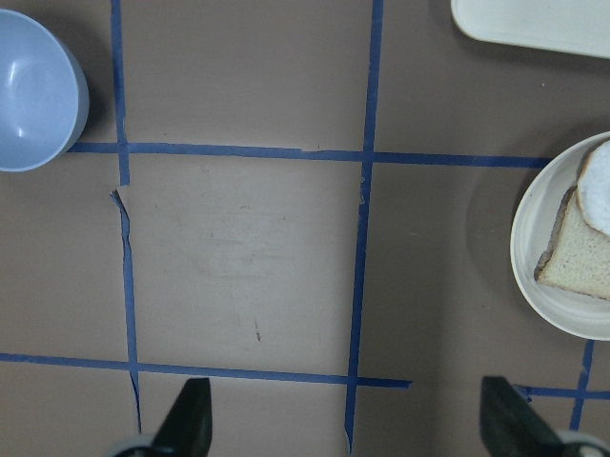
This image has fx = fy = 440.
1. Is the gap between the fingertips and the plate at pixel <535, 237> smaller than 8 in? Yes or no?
No.
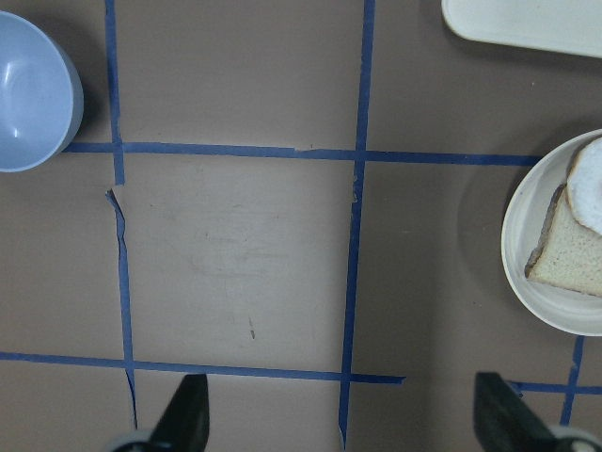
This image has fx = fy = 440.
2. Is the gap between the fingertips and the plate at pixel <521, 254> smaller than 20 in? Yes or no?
Yes.
